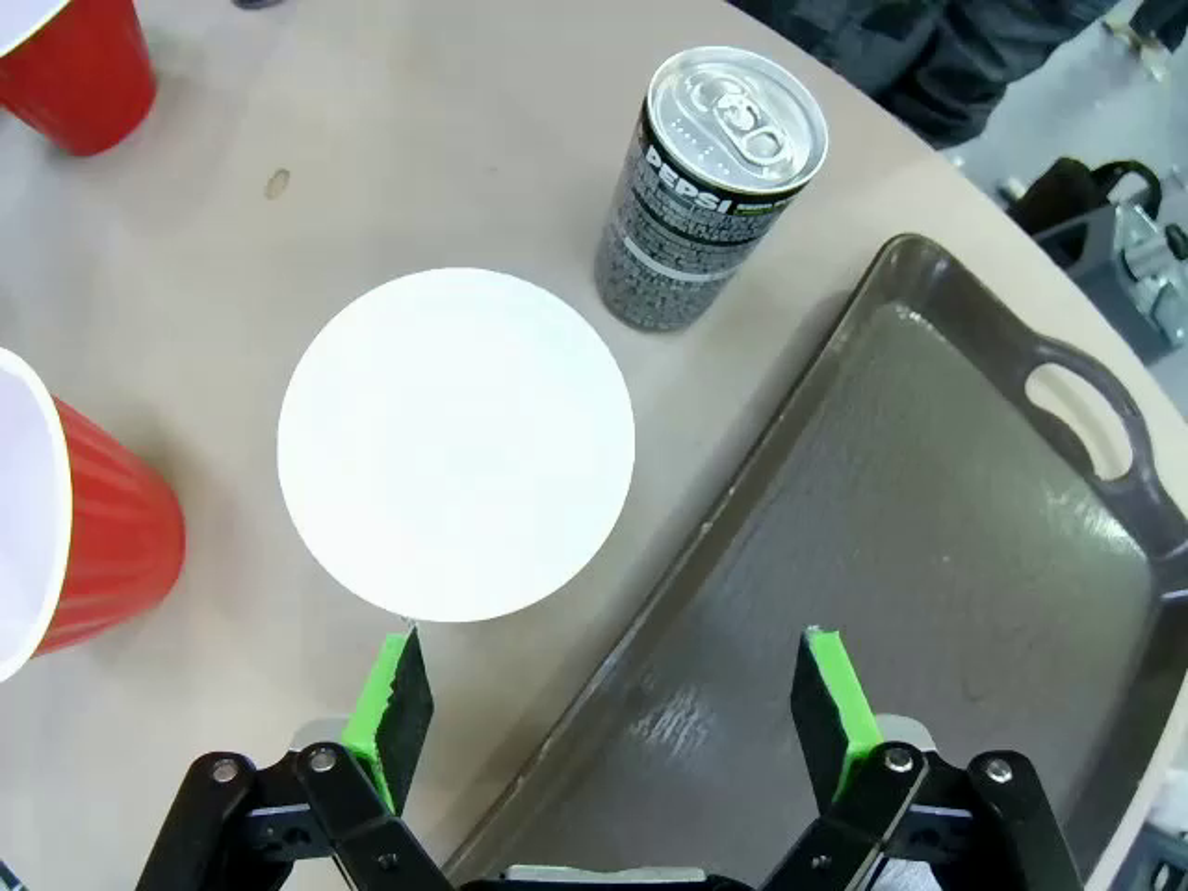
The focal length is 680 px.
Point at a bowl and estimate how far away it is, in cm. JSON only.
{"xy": [455, 448], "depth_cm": 21.3}
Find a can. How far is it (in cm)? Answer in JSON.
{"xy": [715, 177], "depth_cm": 16.2}
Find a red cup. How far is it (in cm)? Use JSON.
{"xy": [75, 529], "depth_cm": 13.7}
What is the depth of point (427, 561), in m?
0.201
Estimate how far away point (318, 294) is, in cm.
25.7
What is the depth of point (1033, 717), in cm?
25.9
